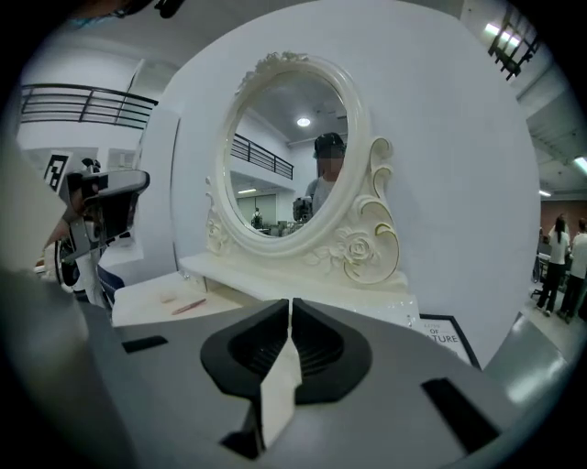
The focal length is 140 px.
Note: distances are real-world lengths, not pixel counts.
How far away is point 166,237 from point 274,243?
102.5 cm

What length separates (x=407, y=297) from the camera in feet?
0.762

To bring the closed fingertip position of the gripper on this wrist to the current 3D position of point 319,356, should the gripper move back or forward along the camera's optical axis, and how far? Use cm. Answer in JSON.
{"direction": "back", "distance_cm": 3.7}

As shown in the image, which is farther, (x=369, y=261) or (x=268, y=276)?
(x=268, y=276)

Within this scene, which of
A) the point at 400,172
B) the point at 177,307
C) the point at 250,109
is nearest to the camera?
the point at 400,172

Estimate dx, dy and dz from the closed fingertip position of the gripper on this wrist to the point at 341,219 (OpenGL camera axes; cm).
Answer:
(10.6, 8.0, -18.2)

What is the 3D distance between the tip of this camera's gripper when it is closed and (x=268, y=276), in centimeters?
28.1

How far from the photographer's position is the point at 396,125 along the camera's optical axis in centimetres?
21.0

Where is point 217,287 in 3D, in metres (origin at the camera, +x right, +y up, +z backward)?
(-0.274, -0.196, -0.434)

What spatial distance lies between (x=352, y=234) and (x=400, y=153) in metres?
0.199

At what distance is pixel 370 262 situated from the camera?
272 mm

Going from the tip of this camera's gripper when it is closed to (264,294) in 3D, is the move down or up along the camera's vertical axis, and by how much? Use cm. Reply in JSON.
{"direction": "down", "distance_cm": 8.0}

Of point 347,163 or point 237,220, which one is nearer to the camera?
point 347,163

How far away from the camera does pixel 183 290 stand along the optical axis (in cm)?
39.2

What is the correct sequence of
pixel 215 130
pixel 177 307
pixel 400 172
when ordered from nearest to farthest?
pixel 400 172
pixel 177 307
pixel 215 130

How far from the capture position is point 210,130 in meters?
0.508

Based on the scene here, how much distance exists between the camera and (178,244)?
84.4 centimetres

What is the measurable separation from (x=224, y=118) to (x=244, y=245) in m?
0.500

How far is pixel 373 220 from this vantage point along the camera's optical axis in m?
0.261

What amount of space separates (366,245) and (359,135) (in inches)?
9.17

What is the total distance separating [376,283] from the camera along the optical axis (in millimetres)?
265

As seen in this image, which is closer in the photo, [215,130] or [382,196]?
[382,196]

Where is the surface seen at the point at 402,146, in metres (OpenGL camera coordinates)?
(0.219, 0.176, -0.215)

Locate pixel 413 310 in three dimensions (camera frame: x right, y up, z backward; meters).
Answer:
(0.223, -0.150, -0.194)

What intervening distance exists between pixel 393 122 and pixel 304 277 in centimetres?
42.1

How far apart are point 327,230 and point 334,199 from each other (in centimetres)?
6.9

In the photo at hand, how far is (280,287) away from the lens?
0.311 meters
